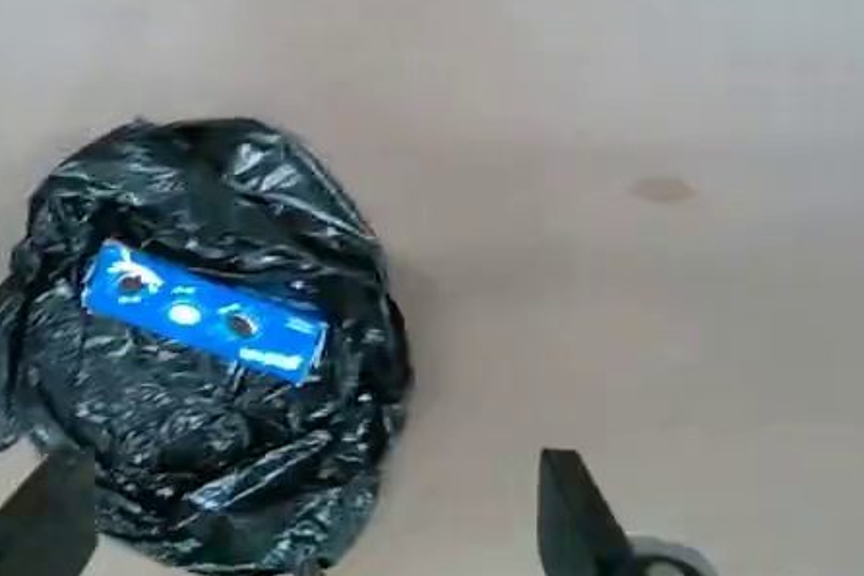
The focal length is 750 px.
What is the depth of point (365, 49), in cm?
59.4
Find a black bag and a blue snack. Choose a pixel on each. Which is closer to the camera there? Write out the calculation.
Black bag: at (225, 429), depth ≈ 63.9 cm
Blue snack: at (204, 313), depth ≈ 56.0 cm
Compare the depths: 56.0 < 63.9
Closer: blue snack
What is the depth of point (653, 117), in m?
0.627
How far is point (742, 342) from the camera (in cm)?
67.6
